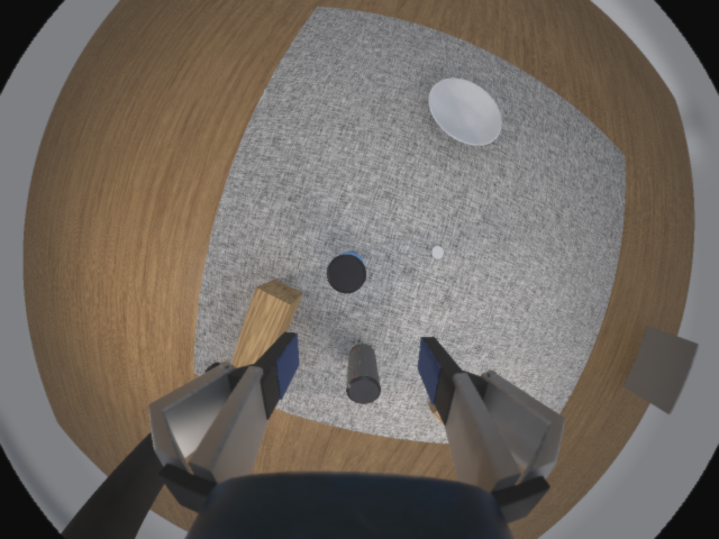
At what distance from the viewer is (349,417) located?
0.494 meters

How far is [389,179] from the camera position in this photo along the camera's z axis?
17.41 inches

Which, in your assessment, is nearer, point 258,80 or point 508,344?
point 508,344

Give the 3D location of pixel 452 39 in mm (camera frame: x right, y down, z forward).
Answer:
(232, -576, 401)

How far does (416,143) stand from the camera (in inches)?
17.11

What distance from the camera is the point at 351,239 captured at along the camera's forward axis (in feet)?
1.488

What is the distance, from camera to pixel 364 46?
40.7 centimetres

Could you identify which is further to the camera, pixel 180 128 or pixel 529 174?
pixel 180 128

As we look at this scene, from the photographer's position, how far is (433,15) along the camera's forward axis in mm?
916

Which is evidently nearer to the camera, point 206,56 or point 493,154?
point 493,154

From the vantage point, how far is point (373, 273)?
46.0 centimetres

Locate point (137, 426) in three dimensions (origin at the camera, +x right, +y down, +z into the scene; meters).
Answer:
(-1.900, 1.342, 1.203)

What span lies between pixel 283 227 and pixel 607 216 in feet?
2.823

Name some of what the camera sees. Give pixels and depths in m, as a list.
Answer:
- can [346, 272]: 0.325 m
- bowl [465, 111]: 0.422 m
- block [265, 320]: 0.372 m
- coin [437, 252]: 0.455 m

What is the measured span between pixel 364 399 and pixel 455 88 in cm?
62.1

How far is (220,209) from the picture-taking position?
0.444 m

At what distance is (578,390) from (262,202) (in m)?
2.217

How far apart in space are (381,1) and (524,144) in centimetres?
150.1
